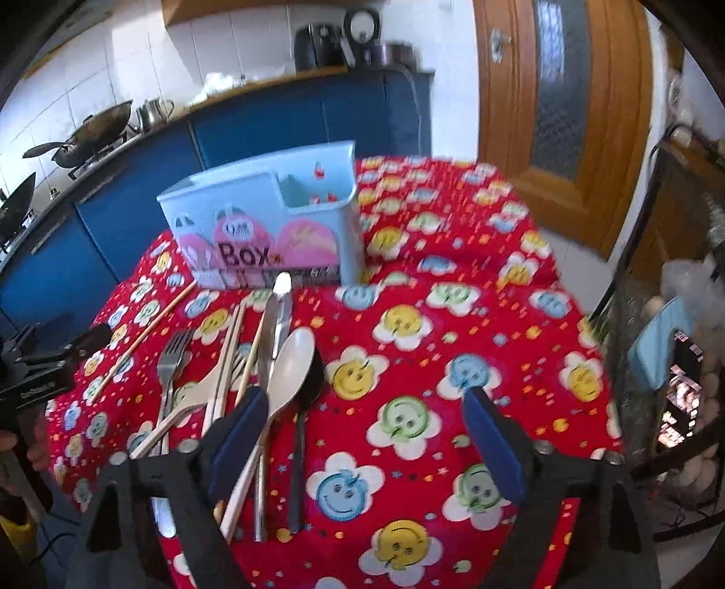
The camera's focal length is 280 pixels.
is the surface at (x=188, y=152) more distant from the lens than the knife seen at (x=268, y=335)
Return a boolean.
true

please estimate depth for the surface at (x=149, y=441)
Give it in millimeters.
141 millimeters

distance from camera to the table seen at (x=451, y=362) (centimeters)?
17.2 centimeters

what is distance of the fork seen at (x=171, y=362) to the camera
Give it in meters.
0.184 meters

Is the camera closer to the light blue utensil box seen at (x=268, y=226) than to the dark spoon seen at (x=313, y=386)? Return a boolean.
false

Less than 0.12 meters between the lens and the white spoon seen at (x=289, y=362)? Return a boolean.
false

